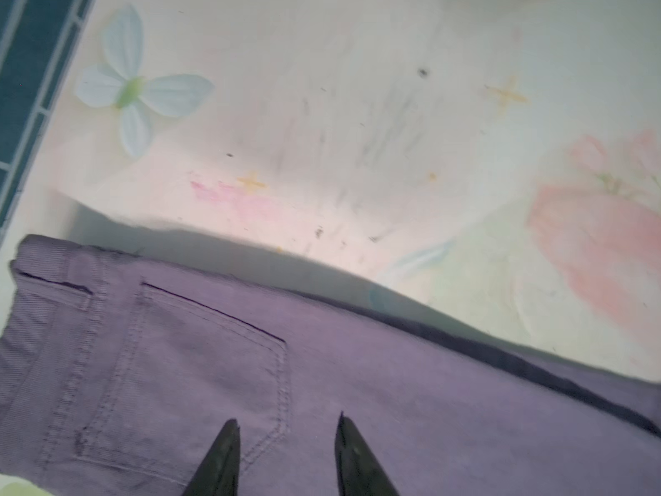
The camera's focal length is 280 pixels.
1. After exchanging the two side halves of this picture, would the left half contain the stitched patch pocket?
no
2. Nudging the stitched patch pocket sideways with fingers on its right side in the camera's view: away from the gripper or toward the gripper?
away from the gripper
